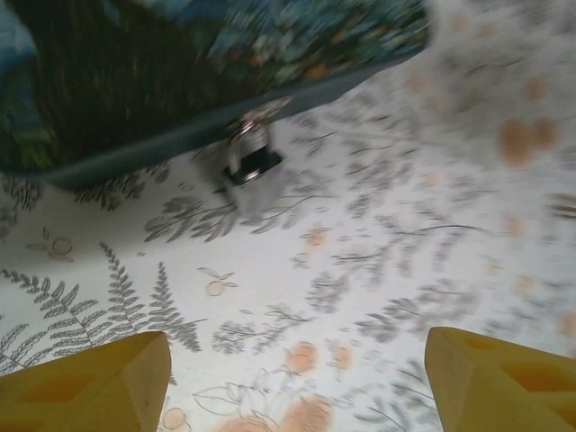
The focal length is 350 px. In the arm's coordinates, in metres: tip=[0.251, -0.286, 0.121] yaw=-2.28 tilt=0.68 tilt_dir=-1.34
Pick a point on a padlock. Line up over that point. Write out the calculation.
Padlock: at (255, 175)
Going straight down, the gripper lands at: (215, 296)
Error right in the image: about 0.012 m
Error up in the image: about 0.059 m
Image right, in the arm's axes = (cos(yaw), sin(yaw)) = (cos(-2.28), sin(-2.28)) = (-0.651, -0.759)
Image up, in the arm's axes = (-sin(yaw), cos(yaw)) = (0.759, -0.651)
Move = error right * image right + error up * image up = 0.012 * (-0.651, -0.759) + 0.059 * (0.759, -0.651) = (0.037, -0.048) m
Target = tip + move = (0.251, -0.286) + (0.037, -0.048) = (0.288, -0.334) m
Length of the move = sqrt(0.037^2 + (-0.048)^2) = 0.061 m
Lined up before the move (within 0.02 m)? 0.061 >= 0.02, so no
